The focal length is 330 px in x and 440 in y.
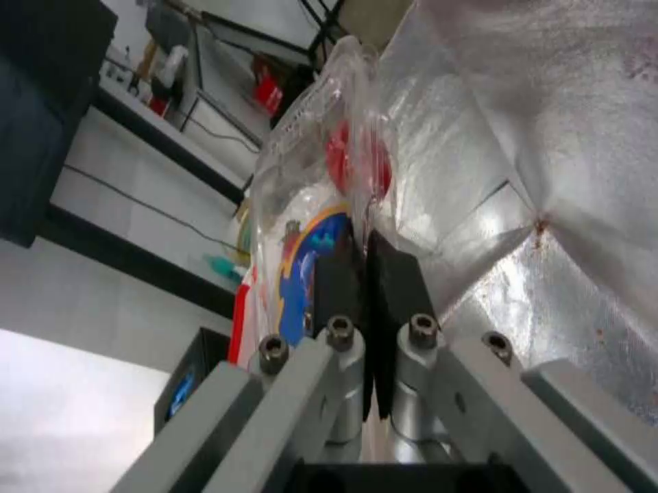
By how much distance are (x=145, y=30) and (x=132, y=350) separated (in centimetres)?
201.3

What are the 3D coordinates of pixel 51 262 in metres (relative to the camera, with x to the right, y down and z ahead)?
(-0.603, 0.026, 0.705)

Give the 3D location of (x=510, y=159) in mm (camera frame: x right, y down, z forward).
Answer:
(163, -59, 302)

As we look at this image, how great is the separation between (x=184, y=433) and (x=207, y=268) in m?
1.059

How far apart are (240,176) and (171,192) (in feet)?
1.764

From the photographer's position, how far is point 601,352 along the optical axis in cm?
30.6

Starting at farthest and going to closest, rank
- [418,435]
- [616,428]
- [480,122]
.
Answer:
[480,122], [418,435], [616,428]

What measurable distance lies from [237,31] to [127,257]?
1871 millimetres

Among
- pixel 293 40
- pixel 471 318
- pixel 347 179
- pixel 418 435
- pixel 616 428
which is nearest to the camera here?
pixel 616 428

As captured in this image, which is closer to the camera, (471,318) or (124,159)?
(471,318)

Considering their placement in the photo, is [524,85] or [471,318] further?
[471,318]

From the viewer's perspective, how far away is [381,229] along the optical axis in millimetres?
135

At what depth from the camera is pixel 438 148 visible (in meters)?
0.296

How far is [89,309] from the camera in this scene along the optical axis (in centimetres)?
71.8

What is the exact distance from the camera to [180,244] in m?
1.036

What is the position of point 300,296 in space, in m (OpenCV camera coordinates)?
(-0.014, 0.017, 0.148)

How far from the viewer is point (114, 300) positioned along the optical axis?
77.2cm

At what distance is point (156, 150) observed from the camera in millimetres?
1188

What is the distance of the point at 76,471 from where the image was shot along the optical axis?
2.744ft

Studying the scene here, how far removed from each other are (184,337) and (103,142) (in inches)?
24.41

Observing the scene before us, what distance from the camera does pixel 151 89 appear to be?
170.8 cm

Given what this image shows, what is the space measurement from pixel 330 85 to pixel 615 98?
183 millimetres

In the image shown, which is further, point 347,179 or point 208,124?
point 208,124
